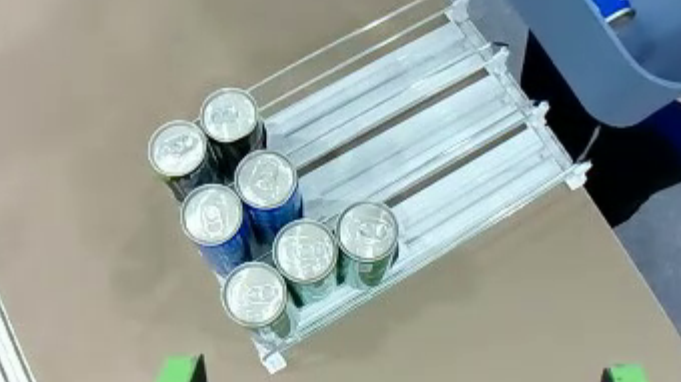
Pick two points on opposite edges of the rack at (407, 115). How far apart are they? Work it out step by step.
Physical span ≈ 26.1 cm
Edge pixels: (300, 60), (426, 265)
Apparent span = √((426 - 300)² + (265 - 60)²) = 241 px
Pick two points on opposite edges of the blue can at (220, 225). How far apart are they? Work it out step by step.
Physical span ≈ 4.7 cm
Edge pixels: (194, 243), (242, 211)
Apparent span = √((242 - 194)² + (243 - 211)²) = 58 px
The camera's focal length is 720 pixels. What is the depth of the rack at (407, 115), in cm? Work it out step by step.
Distance from the camera = focal length × physical span / apparent span = 720 × 26.1 / 241 = 78.0 cm
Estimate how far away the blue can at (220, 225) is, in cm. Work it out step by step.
Distance from the camera = focal length × physical span / apparent span = 720 × 4.7 / 58 = 58.3 cm
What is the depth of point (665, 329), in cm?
70.7
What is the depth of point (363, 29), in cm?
79.3
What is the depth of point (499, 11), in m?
1.826
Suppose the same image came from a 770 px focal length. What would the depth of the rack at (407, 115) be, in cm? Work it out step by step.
Distance from the camera = focal length × physical span / apparent span = 770 × 26.1 / 241 = 83.4 cm
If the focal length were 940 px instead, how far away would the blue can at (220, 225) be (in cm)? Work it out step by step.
Distance from the camera = focal length × physical span / apparent span = 940 × 4.7 / 58 = 76.2 cm
